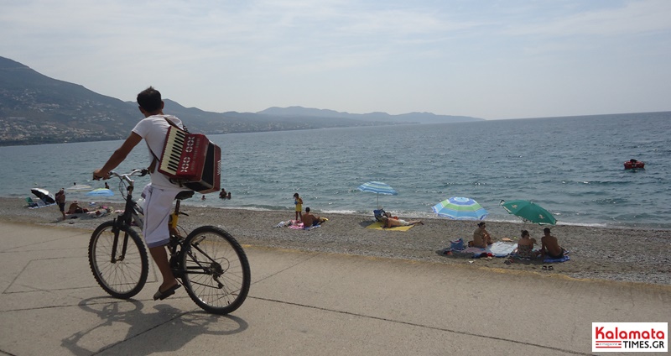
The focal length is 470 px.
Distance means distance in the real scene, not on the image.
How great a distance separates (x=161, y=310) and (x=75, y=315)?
0.73m

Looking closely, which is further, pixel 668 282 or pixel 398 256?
pixel 398 256

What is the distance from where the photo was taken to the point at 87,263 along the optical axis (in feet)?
19.8

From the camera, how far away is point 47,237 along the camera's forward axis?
7.98 m

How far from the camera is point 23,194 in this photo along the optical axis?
37.8m

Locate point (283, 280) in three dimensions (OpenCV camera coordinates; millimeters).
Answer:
(-558, 1111, 5070)

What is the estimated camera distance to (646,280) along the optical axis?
692cm

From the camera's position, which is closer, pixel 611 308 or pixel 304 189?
pixel 611 308

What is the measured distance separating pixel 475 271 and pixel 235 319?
2.74m

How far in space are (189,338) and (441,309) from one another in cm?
211

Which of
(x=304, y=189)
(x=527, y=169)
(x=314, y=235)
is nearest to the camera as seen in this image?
(x=314, y=235)

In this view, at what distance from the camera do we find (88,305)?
4465mm

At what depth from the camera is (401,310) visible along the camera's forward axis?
4098 mm

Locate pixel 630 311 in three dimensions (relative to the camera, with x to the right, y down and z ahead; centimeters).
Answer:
(248, 112, 394)

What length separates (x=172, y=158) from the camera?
3.71 metres

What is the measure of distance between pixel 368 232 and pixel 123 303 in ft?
35.4

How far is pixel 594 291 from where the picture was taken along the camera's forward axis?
176 inches

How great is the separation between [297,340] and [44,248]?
5.37m

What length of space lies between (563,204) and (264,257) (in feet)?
76.2

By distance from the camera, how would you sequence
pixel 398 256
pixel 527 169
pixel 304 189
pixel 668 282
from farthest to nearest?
pixel 527 169, pixel 304 189, pixel 398 256, pixel 668 282

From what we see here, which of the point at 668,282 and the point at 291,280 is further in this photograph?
the point at 668,282

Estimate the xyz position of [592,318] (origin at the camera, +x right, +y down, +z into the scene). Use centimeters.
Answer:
(209, 114, 381)

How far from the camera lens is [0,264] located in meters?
6.25
